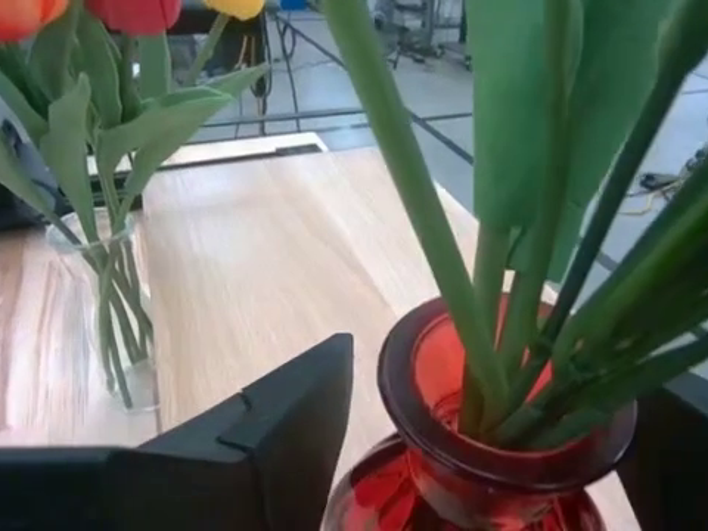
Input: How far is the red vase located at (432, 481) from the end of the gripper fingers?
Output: approx 1.4 in
